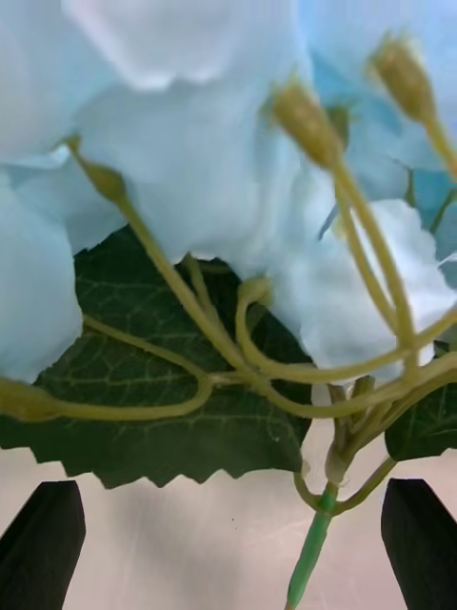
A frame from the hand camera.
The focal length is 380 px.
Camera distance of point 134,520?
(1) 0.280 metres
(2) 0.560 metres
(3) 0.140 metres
(3)
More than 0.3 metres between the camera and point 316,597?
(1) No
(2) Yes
(1)
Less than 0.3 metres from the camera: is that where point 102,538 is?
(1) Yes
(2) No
(1)
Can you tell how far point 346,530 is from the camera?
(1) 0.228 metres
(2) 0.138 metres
(2)
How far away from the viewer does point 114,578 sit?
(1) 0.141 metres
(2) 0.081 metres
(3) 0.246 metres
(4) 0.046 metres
(1)
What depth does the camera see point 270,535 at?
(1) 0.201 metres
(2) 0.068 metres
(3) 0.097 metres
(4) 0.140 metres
(4)
